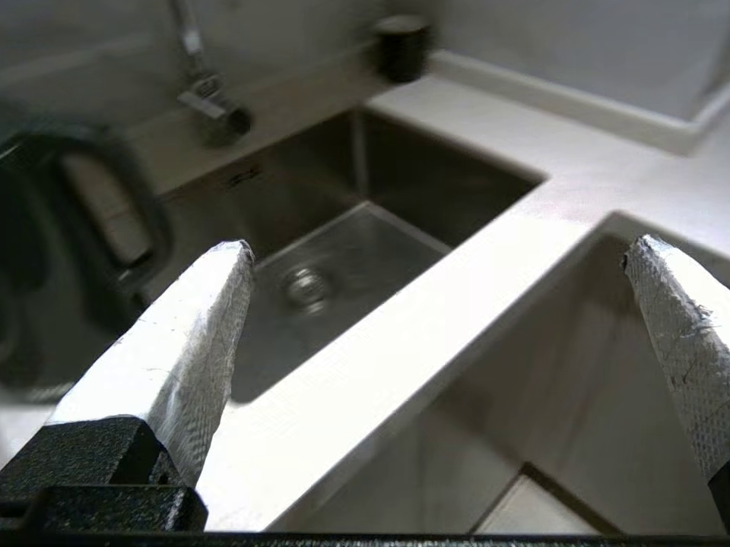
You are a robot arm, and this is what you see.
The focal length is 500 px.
Question: Please report the distance between the lens and the kettle @ (1, 251). [cm] Number only.
Answer: 36.6

Question: How far into the scene is the spot at (606, 374), counting from the camera, in cm? Number only.
Answer: 79.2

Question: Please tell me the depth of the spot at (307, 282) as seen from the camera. [cm] Number only.
Answer: 87.8

Question: Is the spot at (341, 407) further away from the camera than the spot at (631, 156)? (Y/N)
Answer: N

Question: Tell me the distance from the viewpoint to the spot at (12, 124). [cm] Number only.
Answer: 35.1

Question: Estimate how far from the lens the spot at (93, 407) is. [cm] Number only.
Answer: 7.8

Question: Give me the depth of the spot at (306, 150). [cm] Number only.
Answer: 86.7

